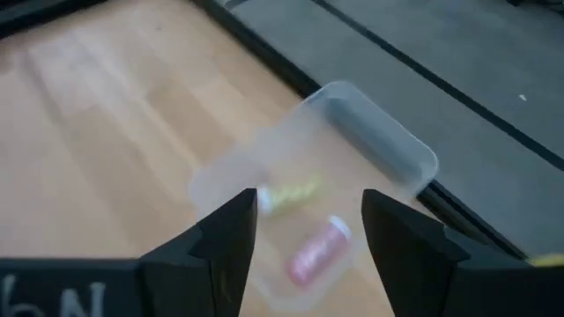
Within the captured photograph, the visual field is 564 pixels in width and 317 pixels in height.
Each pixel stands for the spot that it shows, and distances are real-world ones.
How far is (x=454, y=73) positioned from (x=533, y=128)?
471mm

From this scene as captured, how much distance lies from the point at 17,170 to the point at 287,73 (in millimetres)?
310

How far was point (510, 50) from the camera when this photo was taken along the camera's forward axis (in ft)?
5.652

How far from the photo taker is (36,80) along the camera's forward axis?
0.343 meters

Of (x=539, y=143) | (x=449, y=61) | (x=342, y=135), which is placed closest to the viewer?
(x=342, y=135)

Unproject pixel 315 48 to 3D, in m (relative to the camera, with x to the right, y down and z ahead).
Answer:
(0.189, -0.629, 1.623)

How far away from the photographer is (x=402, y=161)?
29.1 centimetres

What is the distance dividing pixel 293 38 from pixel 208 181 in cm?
155.0

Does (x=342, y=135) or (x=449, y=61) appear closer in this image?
(x=342, y=135)

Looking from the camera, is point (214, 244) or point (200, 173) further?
point (200, 173)

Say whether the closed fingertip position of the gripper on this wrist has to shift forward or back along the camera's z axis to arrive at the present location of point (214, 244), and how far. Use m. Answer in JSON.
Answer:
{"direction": "back", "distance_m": 0.039}

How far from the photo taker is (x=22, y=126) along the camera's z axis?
0.311 m

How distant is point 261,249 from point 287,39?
1.580 meters

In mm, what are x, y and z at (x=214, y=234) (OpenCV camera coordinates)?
(-17, 19, 74)

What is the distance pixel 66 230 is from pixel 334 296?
0.253 metres

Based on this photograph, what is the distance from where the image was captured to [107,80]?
13.84 inches

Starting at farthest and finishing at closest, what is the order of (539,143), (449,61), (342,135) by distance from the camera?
1. (449,61)
2. (539,143)
3. (342,135)

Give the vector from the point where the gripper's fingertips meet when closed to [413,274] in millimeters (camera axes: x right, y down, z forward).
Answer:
(23, 11, -37)

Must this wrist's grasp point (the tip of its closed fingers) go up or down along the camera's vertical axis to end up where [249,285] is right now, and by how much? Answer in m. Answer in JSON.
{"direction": "down", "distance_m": 0.093}

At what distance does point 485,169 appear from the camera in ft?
4.256

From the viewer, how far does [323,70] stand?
1.544m

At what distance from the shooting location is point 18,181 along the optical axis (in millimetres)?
280

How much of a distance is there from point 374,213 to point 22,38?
500mm

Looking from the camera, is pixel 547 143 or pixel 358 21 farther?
pixel 358 21

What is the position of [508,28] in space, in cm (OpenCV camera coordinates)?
(146.8, -84.9, 183.3)

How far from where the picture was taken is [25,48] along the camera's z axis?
36.6cm

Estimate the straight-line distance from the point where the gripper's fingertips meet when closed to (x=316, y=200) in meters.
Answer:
0.189
